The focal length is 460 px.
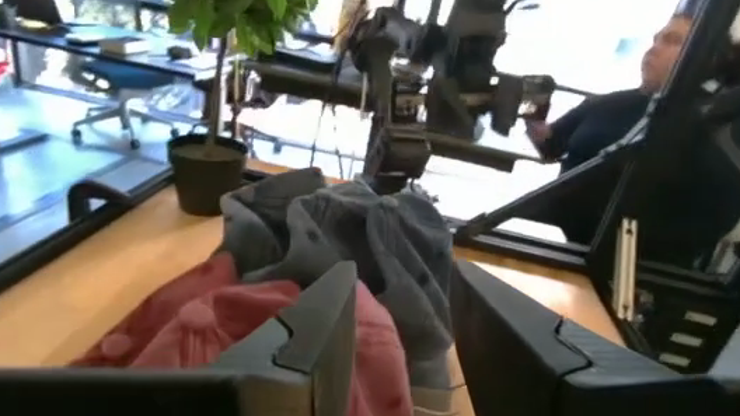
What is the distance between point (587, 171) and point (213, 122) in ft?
1.888

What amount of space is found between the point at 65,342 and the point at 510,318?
48.5cm

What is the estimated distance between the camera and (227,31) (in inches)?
21.27

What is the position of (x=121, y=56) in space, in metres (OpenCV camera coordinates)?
(-1.165, -0.709, 2.077)

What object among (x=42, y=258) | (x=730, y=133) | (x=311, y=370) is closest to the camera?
(x=311, y=370)

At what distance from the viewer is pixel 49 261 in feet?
1.713

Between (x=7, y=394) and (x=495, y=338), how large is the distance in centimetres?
6.6

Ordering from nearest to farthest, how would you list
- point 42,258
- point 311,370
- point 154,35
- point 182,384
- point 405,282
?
1. point 182,384
2. point 311,370
3. point 405,282
4. point 42,258
5. point 154,35

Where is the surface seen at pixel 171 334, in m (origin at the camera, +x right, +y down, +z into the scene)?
(-0.090, 0.057, 0.203)

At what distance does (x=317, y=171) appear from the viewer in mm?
458

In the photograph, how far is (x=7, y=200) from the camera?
2392 millimetres

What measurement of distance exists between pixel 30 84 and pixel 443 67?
447.0cm

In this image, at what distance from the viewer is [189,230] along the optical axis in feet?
2.139

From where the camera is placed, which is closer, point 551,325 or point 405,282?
point 551,325

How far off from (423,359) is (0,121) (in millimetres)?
4044

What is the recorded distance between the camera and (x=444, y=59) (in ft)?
1.756

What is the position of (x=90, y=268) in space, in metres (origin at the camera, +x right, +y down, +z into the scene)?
(-0.334, 0.072, 0.531)

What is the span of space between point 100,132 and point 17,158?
2.408 ft

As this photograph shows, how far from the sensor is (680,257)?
0.807 metres

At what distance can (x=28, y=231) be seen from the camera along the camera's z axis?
2168mm

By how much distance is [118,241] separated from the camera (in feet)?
1.935

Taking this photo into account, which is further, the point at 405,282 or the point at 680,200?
the point at 680,200
